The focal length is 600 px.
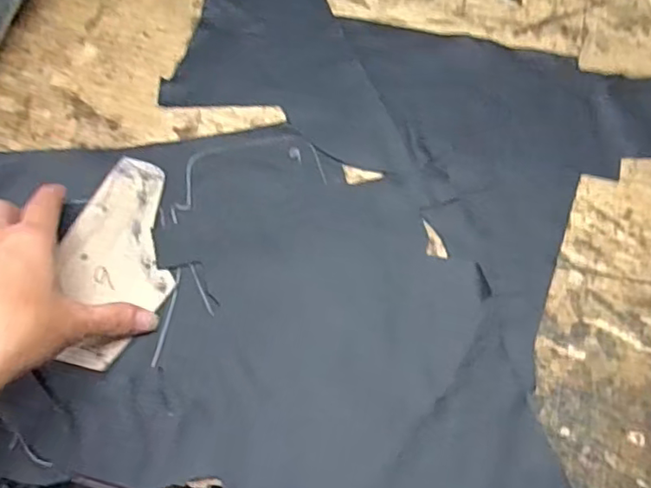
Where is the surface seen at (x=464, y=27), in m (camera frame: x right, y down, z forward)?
(0.110, -0.171, 0.477)

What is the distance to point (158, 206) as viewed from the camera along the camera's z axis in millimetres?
403

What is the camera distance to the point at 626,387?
0.367m

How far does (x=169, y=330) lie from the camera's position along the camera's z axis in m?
0.370

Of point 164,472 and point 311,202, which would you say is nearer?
point 164,472

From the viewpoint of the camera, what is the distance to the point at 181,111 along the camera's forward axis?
43.8 centimetres

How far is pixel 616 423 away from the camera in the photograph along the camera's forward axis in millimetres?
359

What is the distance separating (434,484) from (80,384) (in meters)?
0.213

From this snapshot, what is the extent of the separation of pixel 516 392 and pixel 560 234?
11.4cm

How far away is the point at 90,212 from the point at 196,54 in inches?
5.83

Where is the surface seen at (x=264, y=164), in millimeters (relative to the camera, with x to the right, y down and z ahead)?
(-42, -55, 420)

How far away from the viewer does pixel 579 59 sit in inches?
18.38

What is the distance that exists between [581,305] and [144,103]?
1.090 feet

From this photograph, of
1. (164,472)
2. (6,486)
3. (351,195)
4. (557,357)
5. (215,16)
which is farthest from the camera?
(6,486)

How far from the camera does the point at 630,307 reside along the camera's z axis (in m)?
0.387

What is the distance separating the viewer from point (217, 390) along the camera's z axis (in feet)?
1.179

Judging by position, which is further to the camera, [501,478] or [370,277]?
[370,277]

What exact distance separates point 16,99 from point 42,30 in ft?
0.206

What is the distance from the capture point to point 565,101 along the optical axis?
449mm

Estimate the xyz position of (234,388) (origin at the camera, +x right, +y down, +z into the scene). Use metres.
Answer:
(-0.055, 0.086, 0.361)

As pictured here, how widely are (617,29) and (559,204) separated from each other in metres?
0.170

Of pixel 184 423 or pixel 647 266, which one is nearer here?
pixel 184 423

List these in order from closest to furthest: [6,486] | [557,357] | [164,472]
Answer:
[164,472], [557,357], [6,486]
